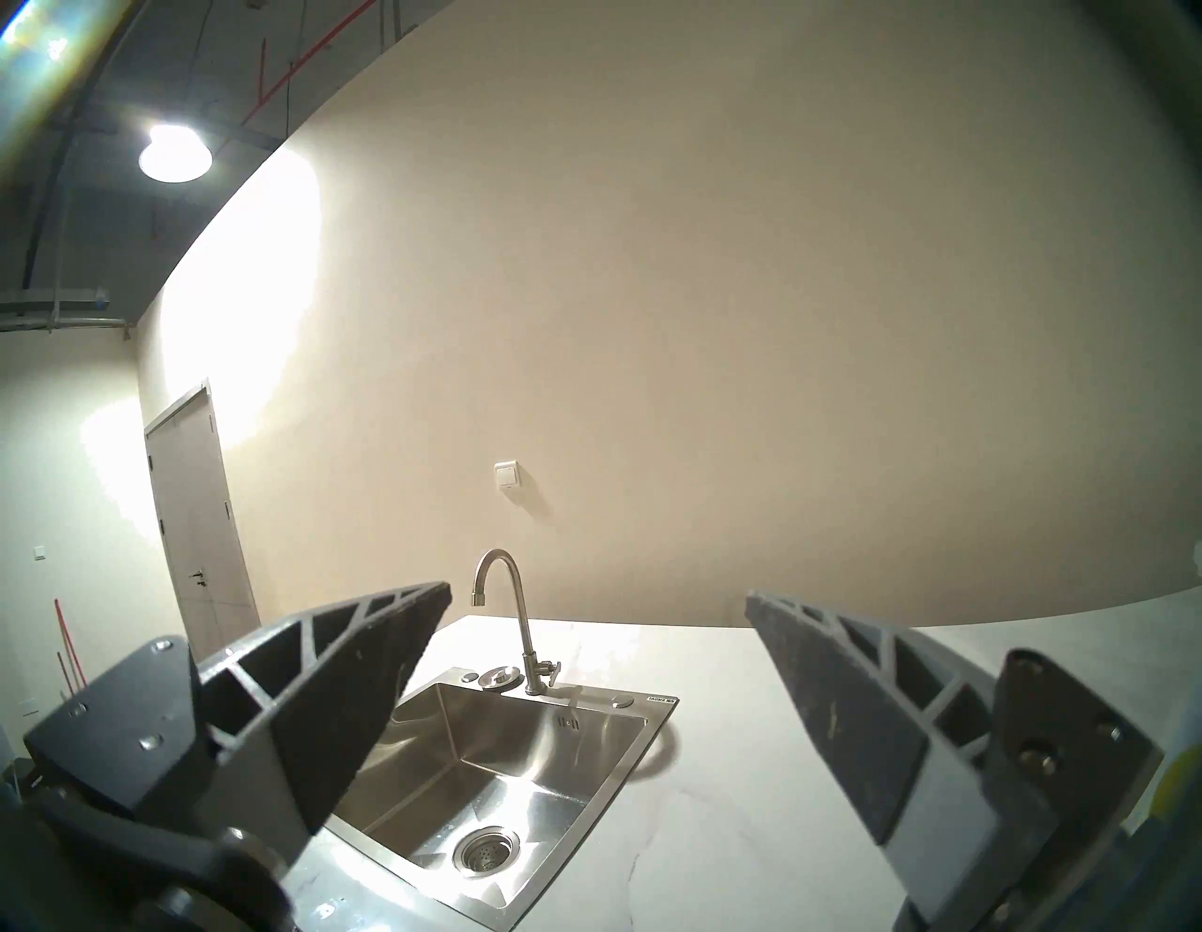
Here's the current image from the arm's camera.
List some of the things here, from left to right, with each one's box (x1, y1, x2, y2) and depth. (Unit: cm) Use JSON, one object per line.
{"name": "grey door", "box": [146, 389, 259, 660], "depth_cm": 250.4}
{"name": "stainless steel sink", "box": [328, 668, 678, 932], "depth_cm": 78.6}
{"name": "metal sink strainer", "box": [453, 826, 520, 878], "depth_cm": 66.2}
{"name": "metal faucet", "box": [470, 548, 559, 695], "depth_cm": 81.8}
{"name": "white wall socket", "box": [494, 461, 520, 489], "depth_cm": 139.6}

